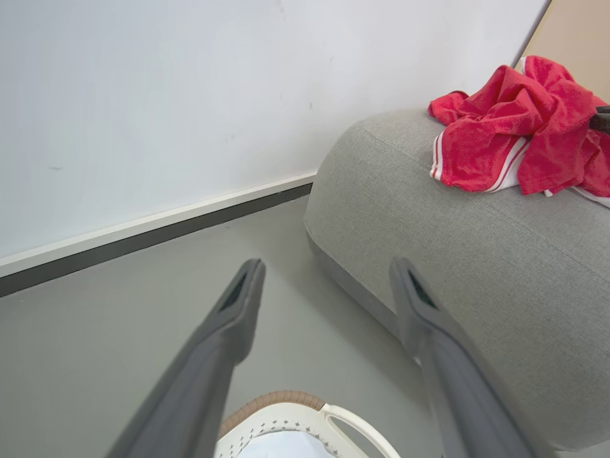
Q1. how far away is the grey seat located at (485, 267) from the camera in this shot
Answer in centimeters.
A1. 36.6

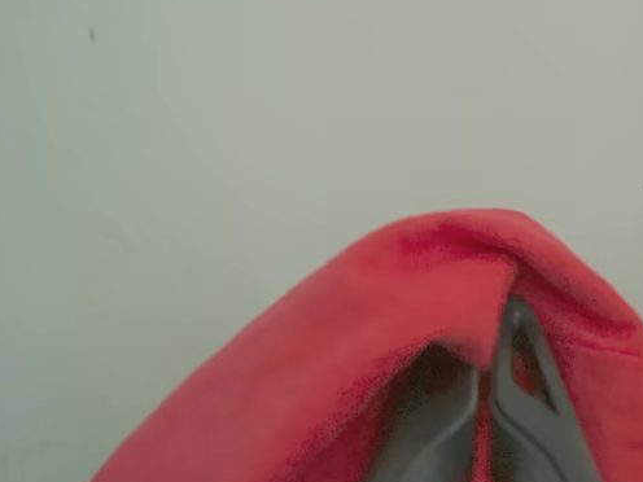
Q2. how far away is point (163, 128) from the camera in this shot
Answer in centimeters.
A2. 55.8

